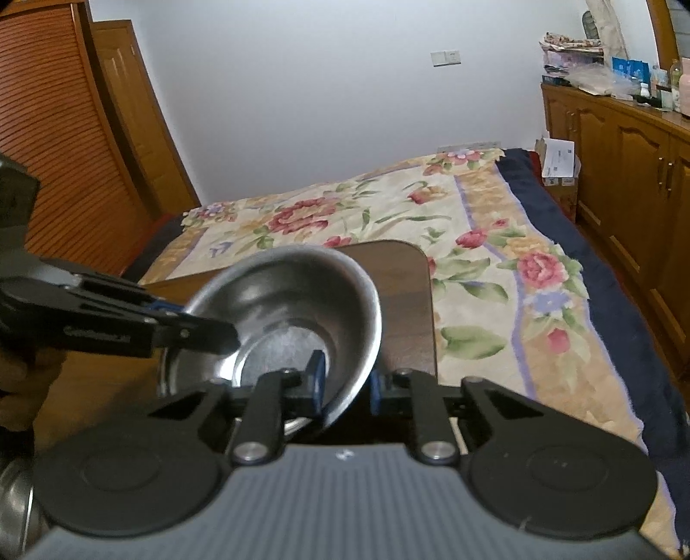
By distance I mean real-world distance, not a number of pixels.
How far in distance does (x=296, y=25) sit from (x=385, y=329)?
6.671ft

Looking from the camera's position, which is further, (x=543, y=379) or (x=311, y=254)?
(x=543, y=379)

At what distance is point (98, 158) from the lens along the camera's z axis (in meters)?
0.928

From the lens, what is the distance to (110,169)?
0.999 m

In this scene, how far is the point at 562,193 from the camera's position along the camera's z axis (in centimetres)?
137.8

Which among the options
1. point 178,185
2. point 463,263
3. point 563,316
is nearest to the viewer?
point 563,316

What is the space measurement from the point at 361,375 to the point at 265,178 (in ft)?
7.334

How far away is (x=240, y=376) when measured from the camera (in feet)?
0.582

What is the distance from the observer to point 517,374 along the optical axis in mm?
421

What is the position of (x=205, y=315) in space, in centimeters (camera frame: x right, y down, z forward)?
(-8.6, 2.0, 18.0)

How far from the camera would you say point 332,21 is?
139.9cm

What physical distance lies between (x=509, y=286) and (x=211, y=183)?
7.421ft

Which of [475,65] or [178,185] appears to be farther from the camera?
[178,185]

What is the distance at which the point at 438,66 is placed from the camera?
1495mm

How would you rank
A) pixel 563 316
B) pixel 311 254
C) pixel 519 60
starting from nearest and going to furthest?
pixel 311 254, pixel 563 316, pixel 519 60

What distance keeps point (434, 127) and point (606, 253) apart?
122.4 centimetres

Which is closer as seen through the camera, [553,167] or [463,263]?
[463,263]

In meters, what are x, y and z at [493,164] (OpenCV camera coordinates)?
(0.518, -0.424, 1.001)

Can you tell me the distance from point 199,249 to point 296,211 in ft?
1.301

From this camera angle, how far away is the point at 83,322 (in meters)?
0.103

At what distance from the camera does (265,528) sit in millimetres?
40

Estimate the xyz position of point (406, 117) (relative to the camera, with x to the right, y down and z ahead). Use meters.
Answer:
(0.350, -1.004, 1.731)

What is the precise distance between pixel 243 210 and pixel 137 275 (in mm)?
540
